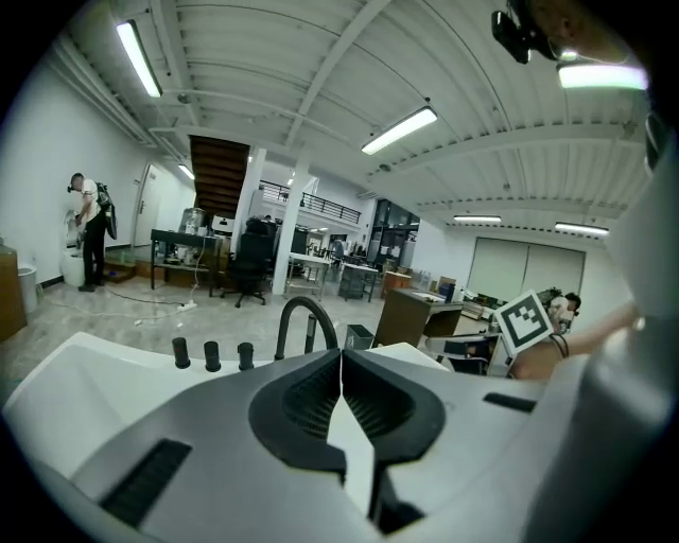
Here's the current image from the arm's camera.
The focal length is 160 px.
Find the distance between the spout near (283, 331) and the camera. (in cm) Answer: 44.0 centimeters
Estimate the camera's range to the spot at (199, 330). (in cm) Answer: 127.6 centimeters
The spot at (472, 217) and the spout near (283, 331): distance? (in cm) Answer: 455.3 centimeters
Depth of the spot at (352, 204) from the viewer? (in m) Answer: 5.287 meters
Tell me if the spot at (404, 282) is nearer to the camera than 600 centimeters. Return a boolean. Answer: true
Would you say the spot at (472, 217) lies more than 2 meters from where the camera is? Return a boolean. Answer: true
